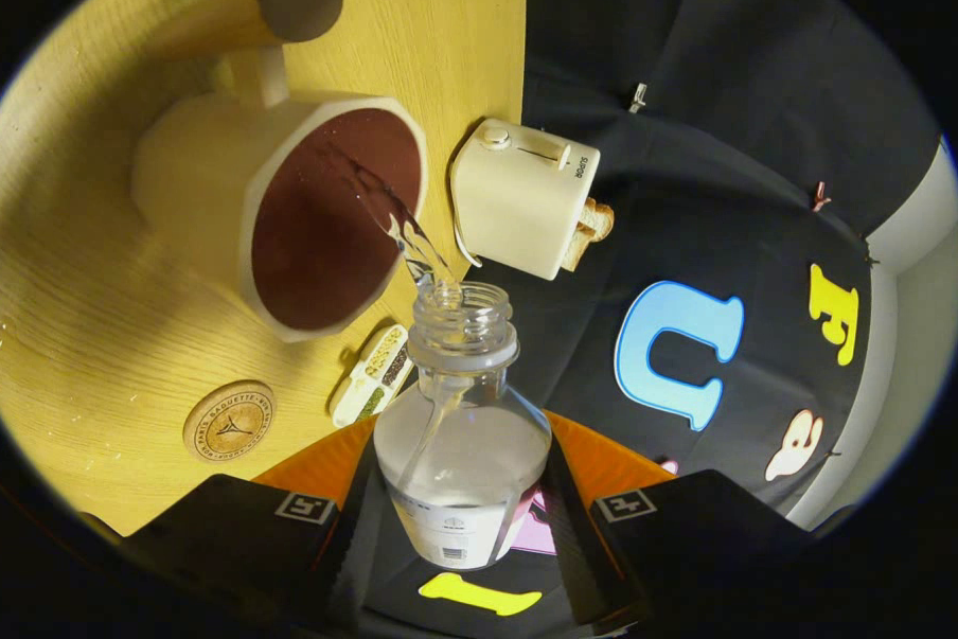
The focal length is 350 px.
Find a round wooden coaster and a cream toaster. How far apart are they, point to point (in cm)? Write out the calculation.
Round wooden coaster: pixel (229, 421), depth: about 19.3 cm
Cream toaster: pixel (524, 194), depth: about 34.8 cm
Difference across the image: about 32.5 cm
Depth difference = 34.8 - 19.3 = 15.5 cm
Total distance = sqrt(difference across the image^2 + depth difference^2) = sqrt(32.5^2 + 15.5^2) = 36.0 cm
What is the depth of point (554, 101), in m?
0.832
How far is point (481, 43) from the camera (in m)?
0.314
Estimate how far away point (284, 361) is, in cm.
25.1
